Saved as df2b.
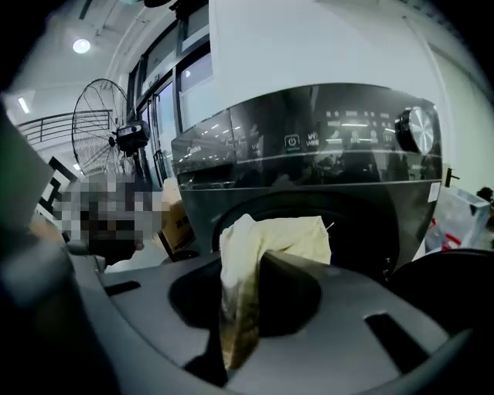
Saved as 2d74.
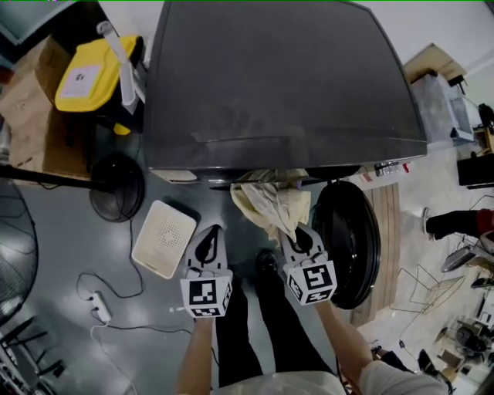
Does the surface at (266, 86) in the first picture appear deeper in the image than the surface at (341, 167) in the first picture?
Yes

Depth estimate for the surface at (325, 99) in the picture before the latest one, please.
99 millimetres

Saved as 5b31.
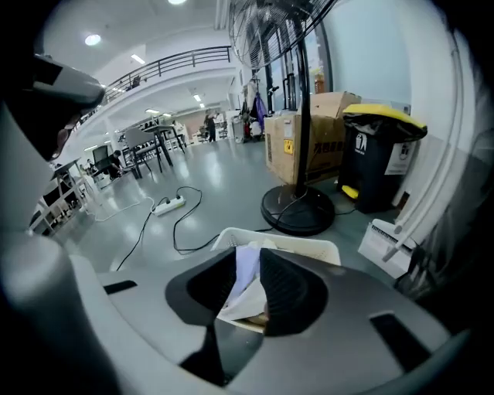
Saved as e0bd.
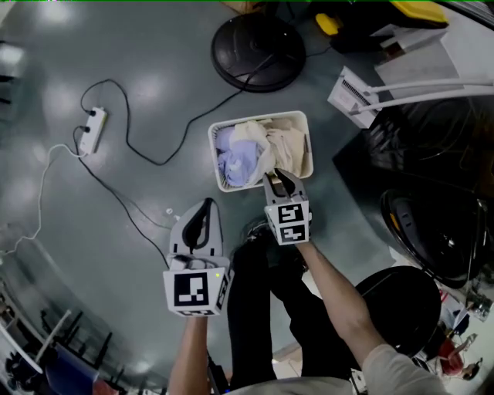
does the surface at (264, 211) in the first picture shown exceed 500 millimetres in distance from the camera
No

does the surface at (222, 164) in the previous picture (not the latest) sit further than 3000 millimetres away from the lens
No

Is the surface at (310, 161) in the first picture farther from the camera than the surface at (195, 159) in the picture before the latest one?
No

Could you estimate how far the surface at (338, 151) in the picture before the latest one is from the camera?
728 millimetres

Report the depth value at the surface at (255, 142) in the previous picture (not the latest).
2606 millimetres

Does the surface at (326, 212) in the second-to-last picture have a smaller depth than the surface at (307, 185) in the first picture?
No

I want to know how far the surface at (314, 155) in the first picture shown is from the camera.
128 millimetres

